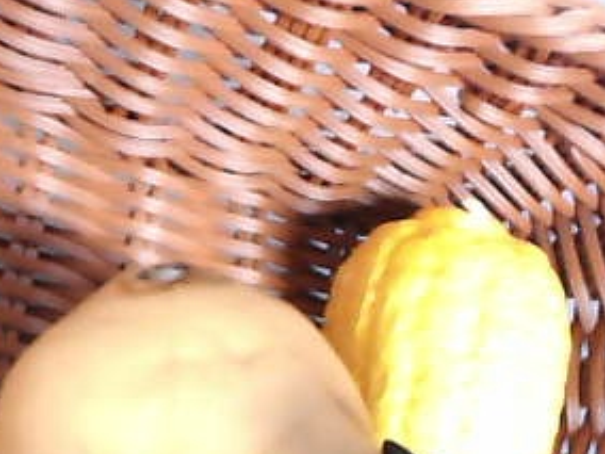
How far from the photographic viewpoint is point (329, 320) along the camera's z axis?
0.211m

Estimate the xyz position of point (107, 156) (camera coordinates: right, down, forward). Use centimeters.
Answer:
(-4.1, -1.5, 20.1)

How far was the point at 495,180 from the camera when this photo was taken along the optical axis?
0.724 feet

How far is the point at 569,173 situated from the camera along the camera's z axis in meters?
0.221

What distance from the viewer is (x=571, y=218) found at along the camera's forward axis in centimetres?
22.8

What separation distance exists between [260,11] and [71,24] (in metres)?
0.037

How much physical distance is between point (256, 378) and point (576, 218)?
0.455 feet

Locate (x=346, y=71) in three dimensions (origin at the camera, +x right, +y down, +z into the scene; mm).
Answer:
(9, -31, 200)

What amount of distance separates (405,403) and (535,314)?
0.034 m

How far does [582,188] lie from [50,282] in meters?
0.118

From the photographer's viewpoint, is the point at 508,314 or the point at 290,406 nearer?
the point at 290,406

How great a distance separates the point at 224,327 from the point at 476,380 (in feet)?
0.319

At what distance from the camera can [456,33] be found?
0.192 metres

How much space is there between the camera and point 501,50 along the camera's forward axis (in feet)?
0.644

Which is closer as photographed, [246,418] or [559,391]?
[246,418]

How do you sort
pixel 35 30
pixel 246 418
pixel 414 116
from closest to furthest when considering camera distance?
pixel 246 418
pixel 35 30
pixel 414 116

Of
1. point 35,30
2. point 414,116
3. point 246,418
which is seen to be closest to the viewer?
point 246,418

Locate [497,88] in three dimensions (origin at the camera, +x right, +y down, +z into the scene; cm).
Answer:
(3.9, -2.8, 20.3)

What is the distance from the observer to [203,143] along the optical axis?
206 mm

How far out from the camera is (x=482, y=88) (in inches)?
8.02

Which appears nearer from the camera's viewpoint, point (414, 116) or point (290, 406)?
point (290, 406)

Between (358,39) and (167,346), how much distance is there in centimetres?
10.4

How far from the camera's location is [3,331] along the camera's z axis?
0.612 ft
